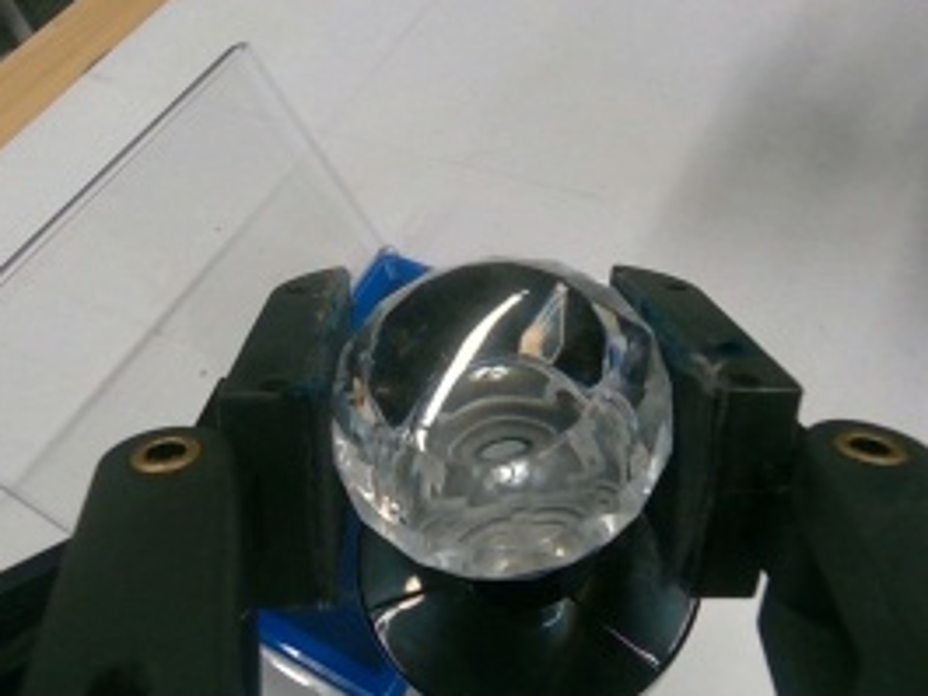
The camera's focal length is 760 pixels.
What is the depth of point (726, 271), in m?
0.266
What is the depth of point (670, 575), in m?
0.097
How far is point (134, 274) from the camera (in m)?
0.217
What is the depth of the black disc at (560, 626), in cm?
10.0
